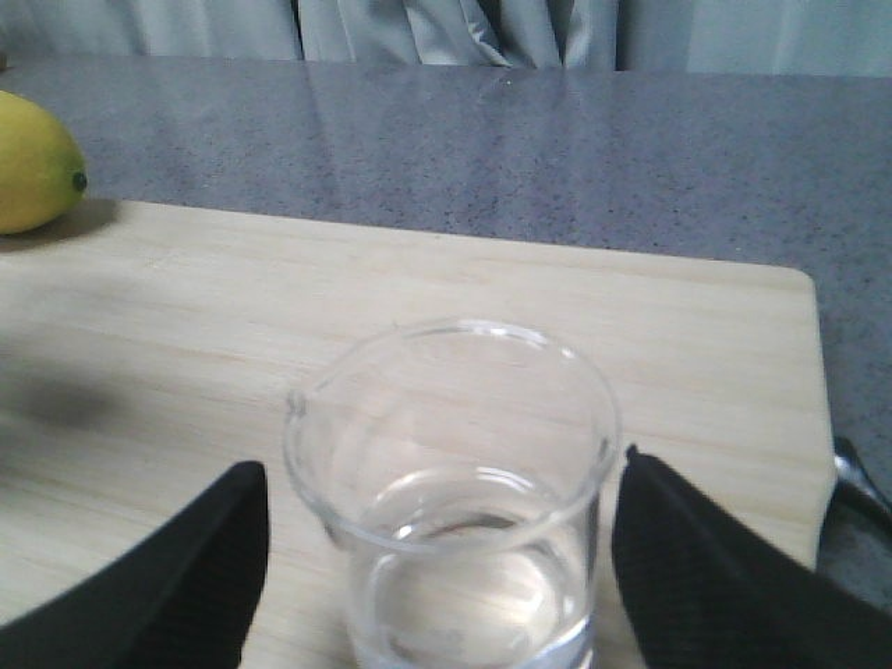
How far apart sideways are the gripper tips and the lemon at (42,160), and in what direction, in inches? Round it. 7 in to the left
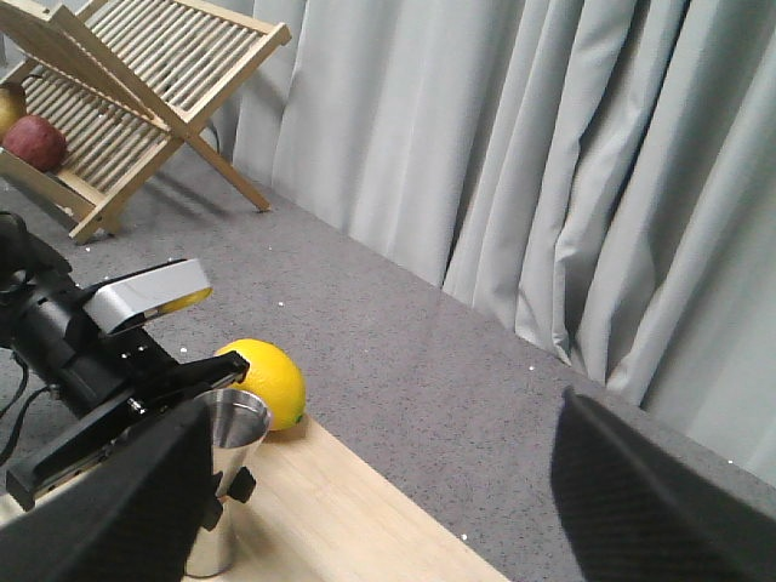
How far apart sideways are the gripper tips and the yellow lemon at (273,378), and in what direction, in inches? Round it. 3 in to the left
